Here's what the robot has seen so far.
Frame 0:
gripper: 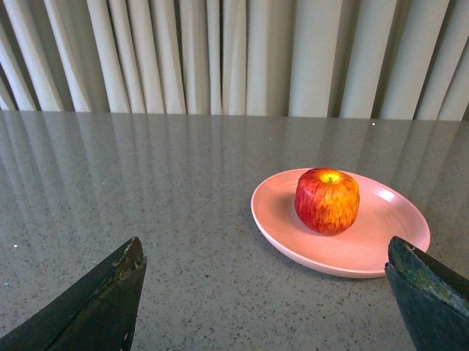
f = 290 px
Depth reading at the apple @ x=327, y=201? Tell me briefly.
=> About 29.6 centimeters.
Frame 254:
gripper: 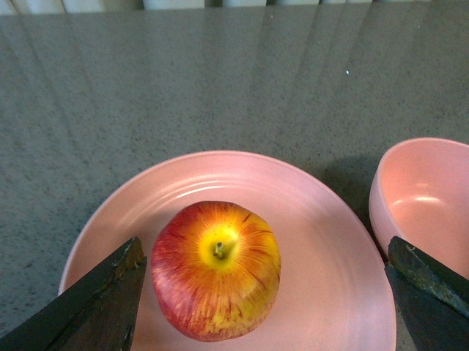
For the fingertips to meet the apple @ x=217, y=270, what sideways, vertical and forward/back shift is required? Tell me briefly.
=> Roughly 1.7 centimeters left, 3.4 centimeters down and 1.8 centimeters forward.
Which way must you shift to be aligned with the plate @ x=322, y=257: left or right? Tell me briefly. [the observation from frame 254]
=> Should be right.
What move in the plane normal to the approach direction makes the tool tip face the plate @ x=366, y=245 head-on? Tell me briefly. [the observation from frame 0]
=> 13.6 centimeters right and 15.2 centimeters down.
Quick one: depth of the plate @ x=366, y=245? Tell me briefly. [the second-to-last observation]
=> Close to 31.9 centimeters.
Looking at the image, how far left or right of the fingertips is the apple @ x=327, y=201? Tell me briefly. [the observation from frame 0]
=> 8.6 centimeters right.
